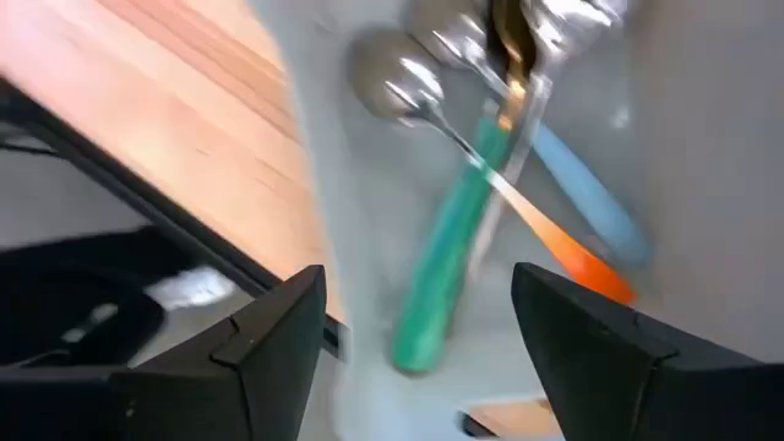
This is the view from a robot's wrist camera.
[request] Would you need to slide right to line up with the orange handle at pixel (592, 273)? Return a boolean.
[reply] True
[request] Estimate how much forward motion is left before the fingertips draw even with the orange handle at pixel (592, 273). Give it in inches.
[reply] Approx. 2.4 inches
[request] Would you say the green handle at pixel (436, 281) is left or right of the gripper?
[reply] Right
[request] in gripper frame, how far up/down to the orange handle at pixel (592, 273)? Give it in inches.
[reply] 1.2 inches down
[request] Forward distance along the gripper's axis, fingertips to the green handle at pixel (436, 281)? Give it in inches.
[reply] Approx. 2.6 inches
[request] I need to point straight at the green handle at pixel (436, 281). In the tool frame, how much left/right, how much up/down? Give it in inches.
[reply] 0.4 inches right, then 1.4 inches down
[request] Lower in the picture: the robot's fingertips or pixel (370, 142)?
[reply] The robot's fingertips
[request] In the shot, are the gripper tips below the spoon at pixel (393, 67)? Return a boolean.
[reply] True
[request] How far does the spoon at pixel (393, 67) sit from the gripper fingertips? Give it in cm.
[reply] Approx. 9.6 centimeters
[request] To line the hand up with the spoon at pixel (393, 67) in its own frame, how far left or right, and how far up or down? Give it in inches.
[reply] 0.4 inches left, then 2.2 inches up
